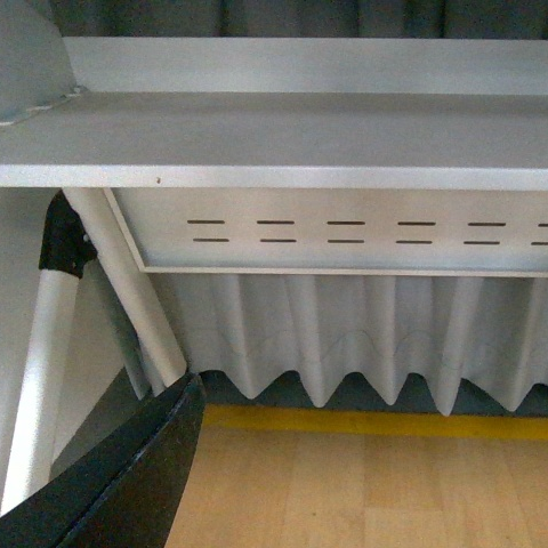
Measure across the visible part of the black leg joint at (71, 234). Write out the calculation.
Physical span ≈ 4.9 cm
Endpoints: (43, 231), (88, 237)
Apparent span = √((88 - 43)² + (237 - 231)²) = 45 px
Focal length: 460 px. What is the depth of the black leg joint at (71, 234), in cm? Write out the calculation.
Distance from the camera = focal length × physical span / apparent span = 460 × 4.9 / 45 = 50.1 cm
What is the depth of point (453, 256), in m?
0.608
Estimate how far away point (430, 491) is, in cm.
70.0
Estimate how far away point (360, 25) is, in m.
0.502
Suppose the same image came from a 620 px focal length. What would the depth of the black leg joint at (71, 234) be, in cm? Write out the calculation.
Distance from the camera = focal length × physical span / apparent span = 620 × 4.9 / 45 = 67.5 cm
